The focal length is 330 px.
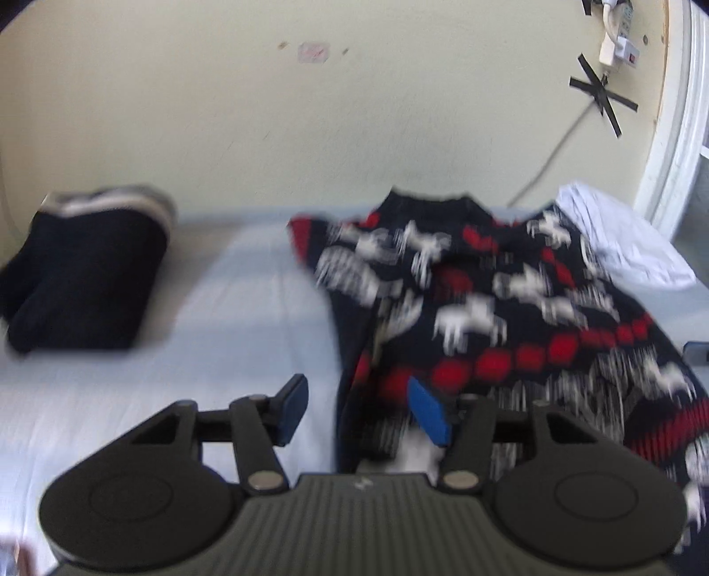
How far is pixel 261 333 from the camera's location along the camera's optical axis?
0.821 feet

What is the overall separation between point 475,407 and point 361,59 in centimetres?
43.3

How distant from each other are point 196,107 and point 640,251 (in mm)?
660

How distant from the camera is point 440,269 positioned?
29.0cm

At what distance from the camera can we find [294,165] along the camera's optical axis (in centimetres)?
42.6

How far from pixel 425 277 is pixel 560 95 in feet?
1.509

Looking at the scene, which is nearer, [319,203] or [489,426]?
[489,426]

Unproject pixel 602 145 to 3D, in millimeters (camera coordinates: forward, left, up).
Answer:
(478, -483, 320)

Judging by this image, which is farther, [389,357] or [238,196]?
[238,196]

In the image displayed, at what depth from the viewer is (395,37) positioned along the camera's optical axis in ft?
1.084

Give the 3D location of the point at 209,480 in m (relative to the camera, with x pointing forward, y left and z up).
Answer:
(0.055, 0.031, -0.036)

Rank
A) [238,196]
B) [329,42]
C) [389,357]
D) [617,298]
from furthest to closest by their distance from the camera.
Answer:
1. [238,196]
2. [329,42]
3. [617,298]
4. [389,357]

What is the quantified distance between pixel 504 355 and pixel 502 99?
414 millimetres

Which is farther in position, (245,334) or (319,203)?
(319,203)

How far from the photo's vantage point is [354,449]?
17.3 cm

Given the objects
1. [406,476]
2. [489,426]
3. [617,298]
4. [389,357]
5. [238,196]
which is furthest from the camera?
[238,196]

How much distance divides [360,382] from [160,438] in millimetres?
130

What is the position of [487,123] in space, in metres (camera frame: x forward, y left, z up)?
(0.434, -0.194, 0.280)

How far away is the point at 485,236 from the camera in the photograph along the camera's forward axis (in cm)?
32.7

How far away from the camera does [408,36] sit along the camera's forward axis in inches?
13.04

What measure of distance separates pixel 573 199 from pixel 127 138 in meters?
0.671

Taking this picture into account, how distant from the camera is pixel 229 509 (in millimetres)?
49

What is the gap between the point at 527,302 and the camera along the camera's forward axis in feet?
0.897
